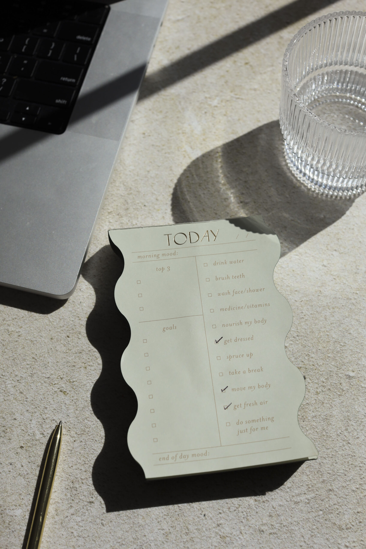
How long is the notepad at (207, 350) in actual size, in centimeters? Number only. 15.0
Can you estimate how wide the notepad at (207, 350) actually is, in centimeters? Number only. 10.3
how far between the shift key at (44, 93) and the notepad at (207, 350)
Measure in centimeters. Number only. 20.8
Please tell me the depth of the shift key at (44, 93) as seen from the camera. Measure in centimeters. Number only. 41.6
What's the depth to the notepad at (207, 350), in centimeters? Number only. 36.8
